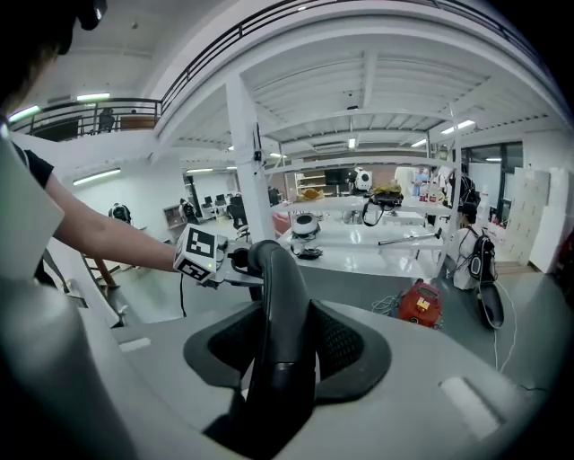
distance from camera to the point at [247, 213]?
62.5in, roughly.

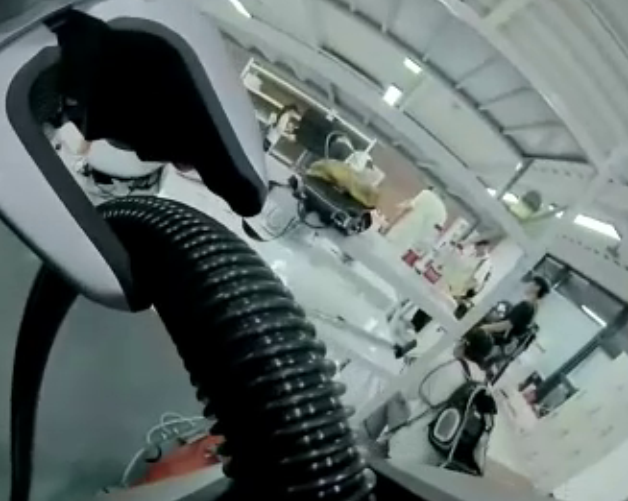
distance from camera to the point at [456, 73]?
48.7in, roughly.

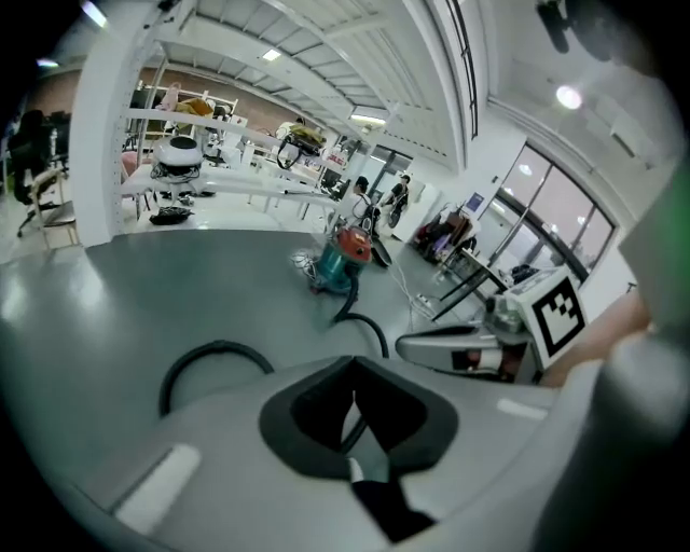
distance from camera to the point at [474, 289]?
51.7in, roughly.

